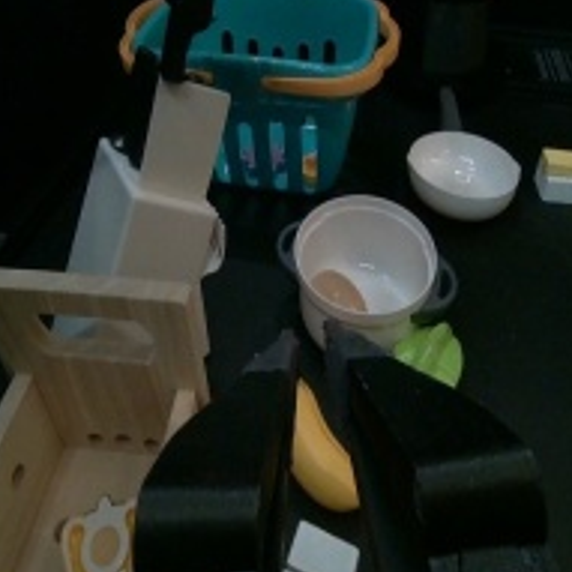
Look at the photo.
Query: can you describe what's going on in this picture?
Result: a black two-fingered gripper is reaching over a dark surface with toy-like kitchen items on it, with a yellow banana-like piece near its fingers. around it are a white pot with something brownish inside, a white pan, a green leafy-looking piece and a light wooden carrier. a teal basket with orange handles sits at the back.
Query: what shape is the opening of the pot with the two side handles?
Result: it's round.
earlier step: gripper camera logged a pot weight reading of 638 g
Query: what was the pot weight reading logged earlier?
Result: the logged reading was 638 g.
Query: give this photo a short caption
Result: robot gripper above toy kitchen items
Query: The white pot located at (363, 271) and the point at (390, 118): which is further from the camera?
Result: The point at (390, 118) is the more distant one.
